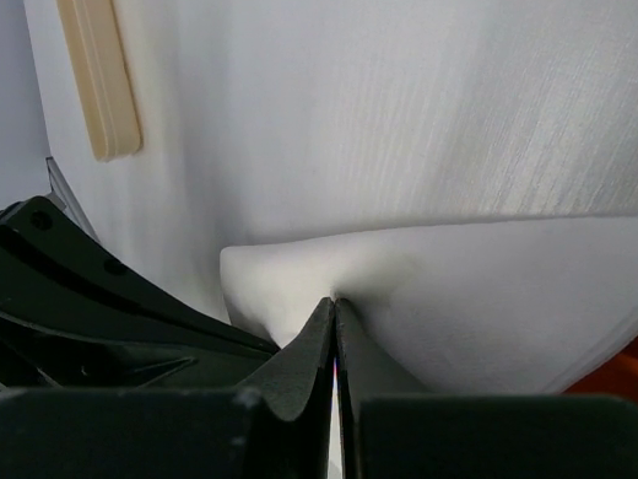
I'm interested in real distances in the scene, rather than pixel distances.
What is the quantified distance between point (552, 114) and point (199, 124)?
180 mm

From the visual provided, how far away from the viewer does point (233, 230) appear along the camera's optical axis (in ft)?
0.76

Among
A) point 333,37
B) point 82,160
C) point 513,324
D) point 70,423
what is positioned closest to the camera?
point 70,423

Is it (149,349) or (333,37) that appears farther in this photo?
(149,349)

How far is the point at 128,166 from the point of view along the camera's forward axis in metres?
0.36

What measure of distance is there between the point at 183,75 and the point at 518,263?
0.19 meters

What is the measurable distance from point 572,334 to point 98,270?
17.3 cm

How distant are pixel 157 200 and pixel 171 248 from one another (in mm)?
32

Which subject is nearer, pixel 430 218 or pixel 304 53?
pixel 430 218

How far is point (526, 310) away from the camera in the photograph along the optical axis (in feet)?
0.33

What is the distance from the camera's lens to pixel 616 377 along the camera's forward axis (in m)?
0.09

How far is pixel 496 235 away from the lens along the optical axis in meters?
0.11

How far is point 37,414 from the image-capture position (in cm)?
3.3

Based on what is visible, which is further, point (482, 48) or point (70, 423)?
point (482, 48)

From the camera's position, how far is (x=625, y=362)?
0.09 metres

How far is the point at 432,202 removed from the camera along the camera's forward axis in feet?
0.41

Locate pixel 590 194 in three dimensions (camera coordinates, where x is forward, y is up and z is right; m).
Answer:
(0.091, 0.009, 0.053)

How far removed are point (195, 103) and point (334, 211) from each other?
112mm

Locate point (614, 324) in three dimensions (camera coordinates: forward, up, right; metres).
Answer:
(0.086, -0.016, 0.055)

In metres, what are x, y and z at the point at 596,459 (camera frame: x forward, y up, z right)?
(0.029, -0.014, 0.018)

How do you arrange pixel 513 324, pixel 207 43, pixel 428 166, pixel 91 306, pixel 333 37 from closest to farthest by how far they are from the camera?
pixel 513 324 → pixel 428 166 → pixel 333 37 → pixel 91 306 → pixel 207 43

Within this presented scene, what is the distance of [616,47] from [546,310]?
5.1 centimetres

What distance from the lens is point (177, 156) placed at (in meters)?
0.27
